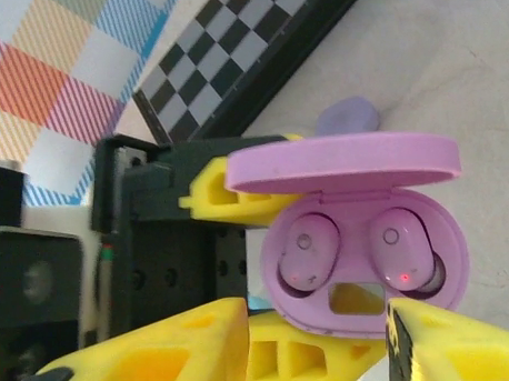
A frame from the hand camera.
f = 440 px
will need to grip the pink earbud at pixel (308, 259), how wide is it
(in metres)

0.015 meters

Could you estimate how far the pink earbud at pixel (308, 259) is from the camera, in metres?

0.120 meters

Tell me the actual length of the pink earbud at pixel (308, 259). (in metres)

0.021 meters

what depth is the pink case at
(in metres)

0.096 meters

